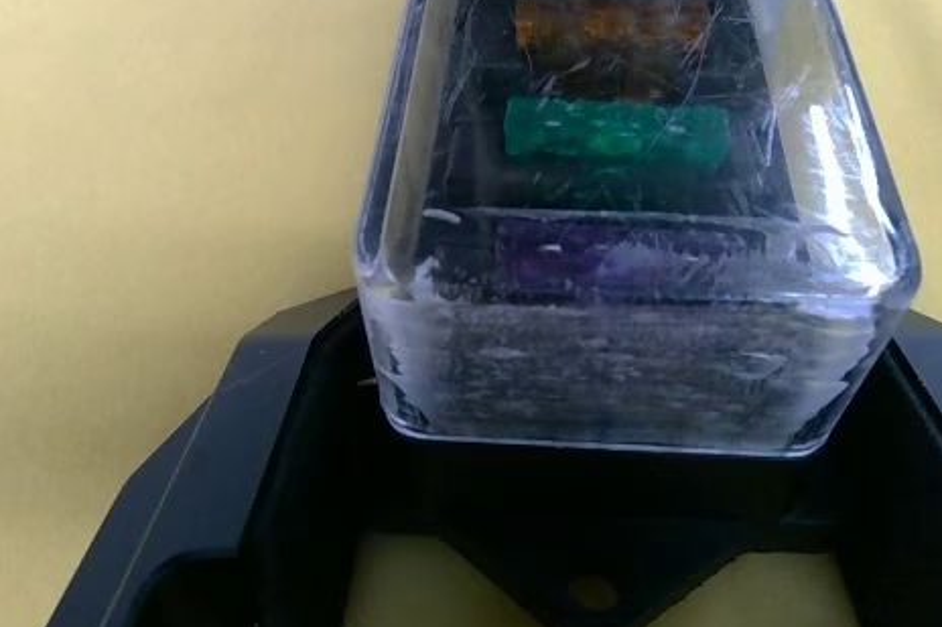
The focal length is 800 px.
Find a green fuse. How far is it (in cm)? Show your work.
Position in the image: (541, 126)
Opposite edges: (504, 127), (727, 138)
Size in pixels = sqrt((727 - 504)**2 + (138 - 127)**2) = 223 px
Physical size ~ 1.8 cm
Distance from the camera = focal length * physical size / size in pixels = 800 * 1.8 / 223 = 6.5 cm
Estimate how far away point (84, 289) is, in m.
0.104
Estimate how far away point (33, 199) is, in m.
0.114
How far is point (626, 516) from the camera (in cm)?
7.4
